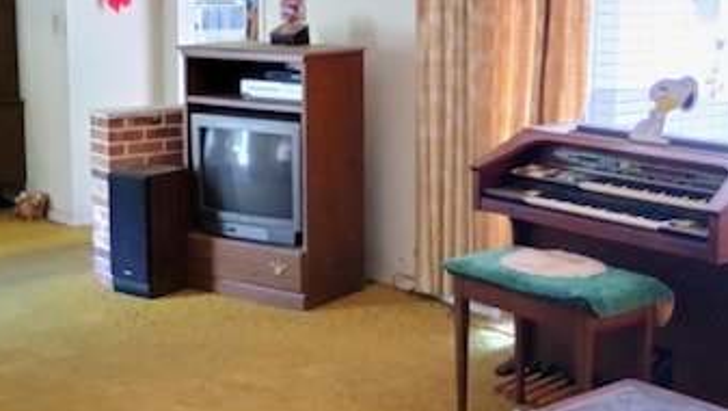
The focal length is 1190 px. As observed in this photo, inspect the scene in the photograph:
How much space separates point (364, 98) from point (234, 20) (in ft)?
8.61

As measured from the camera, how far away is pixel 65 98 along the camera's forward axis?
6.72 m

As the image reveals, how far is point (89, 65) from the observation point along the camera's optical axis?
263 inches

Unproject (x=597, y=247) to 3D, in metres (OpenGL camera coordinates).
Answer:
(0.82, -0.15, -4.21)

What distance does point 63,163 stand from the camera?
6827 mm

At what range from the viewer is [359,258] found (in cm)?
543

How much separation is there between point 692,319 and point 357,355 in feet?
4.22

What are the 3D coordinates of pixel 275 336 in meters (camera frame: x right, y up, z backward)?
(-0.35, -0.52, -4.78)

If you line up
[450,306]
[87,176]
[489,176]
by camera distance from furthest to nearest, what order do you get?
[87,176], [450,306], [489,176]

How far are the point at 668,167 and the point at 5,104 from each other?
4.55 meters

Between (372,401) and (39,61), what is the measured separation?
3.73 metres

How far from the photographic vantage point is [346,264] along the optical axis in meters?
5.34

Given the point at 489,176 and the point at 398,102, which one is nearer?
the point at 489,176

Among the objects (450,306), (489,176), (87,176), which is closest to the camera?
(489,176)

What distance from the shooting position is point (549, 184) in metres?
4.03

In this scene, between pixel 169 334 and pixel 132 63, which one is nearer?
pixel 169 334

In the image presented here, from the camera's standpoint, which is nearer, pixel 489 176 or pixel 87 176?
pixel 489 176

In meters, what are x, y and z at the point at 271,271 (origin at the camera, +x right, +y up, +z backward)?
(-0.40, -0.29, -5.20)

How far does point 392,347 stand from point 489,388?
1.78 ft

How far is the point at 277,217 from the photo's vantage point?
523 cm

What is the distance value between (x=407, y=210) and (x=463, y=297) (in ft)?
5.22

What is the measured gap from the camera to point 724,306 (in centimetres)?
380

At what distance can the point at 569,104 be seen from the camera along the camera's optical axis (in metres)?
4.61
